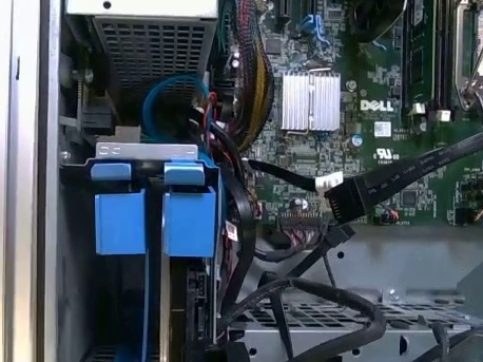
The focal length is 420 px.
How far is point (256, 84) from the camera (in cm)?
24.1
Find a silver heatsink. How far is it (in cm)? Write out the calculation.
Location: (311, 95)
Edges: (283, 101), (340, 101)
Span in pixels = 340 - 283 = 57 px
Physical span ≈ 4.2 cm
Depth = focal length × physical span / span in pixels = 420 × 4.2 / 57 = 30.9 cm
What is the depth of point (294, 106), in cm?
31.0
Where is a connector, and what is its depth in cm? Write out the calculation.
Location: (349, 199)
Edges: (331, 208), (366, 192)
Span in pixels = √((366 - 331)² + (208 - 192)²) = 38 px
Physical span ≈ 1.3 cm
Depth = focal length × physical span / span in pixels = 420 × 1.3 / 38 = 14.4 cm
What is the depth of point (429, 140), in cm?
32.0
